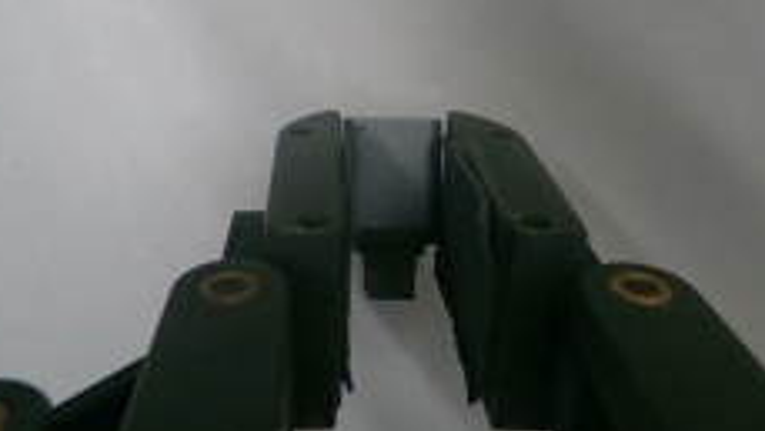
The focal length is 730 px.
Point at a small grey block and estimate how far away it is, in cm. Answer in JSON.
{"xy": [399, 172], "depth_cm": 10.0}
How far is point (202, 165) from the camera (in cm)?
13.0
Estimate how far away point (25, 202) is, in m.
0.131
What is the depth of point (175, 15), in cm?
13.5
